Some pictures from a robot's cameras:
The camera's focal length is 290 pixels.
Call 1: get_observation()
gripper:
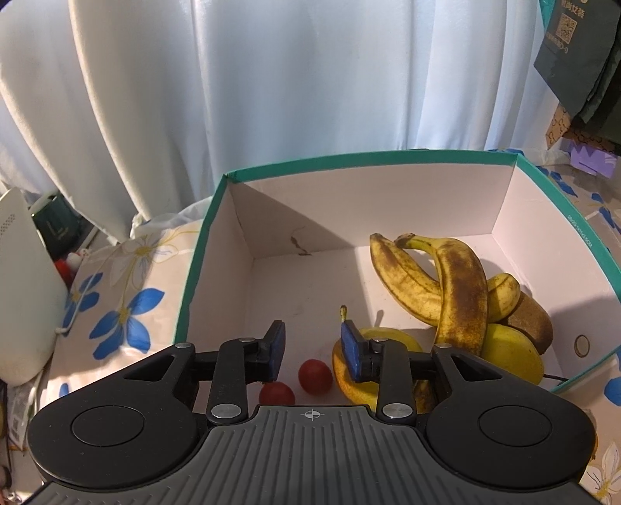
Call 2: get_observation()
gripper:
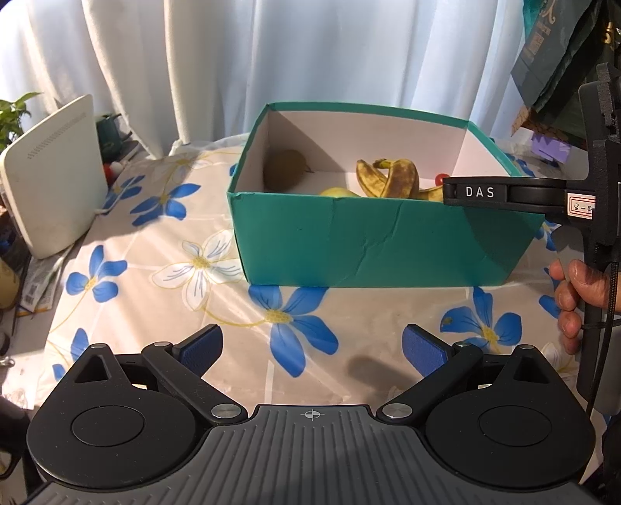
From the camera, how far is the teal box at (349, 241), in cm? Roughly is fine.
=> around 23 cm
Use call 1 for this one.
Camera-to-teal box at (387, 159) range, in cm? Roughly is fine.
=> around 23 cm
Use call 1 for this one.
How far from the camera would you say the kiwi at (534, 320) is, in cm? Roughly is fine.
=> around 18 cm
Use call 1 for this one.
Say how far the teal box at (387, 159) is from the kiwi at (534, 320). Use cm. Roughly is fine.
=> around 18 cm
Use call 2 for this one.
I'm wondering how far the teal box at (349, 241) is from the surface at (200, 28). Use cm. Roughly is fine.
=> around 44 cm
